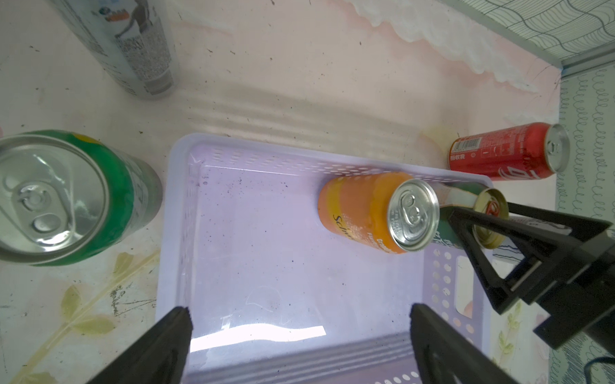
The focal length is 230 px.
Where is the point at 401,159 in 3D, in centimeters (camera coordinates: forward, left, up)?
(33.3, -13.3, 4.4)

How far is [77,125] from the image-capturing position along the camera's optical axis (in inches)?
7.52

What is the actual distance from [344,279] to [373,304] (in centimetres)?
5.7

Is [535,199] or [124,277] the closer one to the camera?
[124,277]

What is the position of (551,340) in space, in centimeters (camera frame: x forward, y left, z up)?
(16.2, -16.5, -9.4)

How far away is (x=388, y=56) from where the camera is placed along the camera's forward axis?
0.324 metres

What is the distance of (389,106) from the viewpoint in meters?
0.325

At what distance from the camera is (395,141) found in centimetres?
32.9

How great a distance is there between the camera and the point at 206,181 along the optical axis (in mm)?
229

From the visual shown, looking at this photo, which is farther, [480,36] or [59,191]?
[480,36]

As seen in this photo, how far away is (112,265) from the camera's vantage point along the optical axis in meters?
0.201

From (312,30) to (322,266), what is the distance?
270 millimetres

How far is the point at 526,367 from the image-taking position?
45.5 centimetres

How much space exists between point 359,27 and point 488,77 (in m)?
0.270

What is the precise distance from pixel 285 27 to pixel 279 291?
0.285 m

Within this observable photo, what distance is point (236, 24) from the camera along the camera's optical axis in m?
0.243

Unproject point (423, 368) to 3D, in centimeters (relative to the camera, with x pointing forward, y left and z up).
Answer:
(9.0, -4.4, -6.3)

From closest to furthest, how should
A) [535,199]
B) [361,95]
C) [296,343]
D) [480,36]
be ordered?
[296,343] < [361,95] < [480,36] < [535,199]

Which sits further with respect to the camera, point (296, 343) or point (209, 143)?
point (296, 343)

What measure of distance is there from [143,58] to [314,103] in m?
0.177

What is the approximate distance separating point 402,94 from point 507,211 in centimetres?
19.2

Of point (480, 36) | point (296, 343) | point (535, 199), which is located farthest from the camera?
point (535, 199)

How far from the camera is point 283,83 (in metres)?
0.263
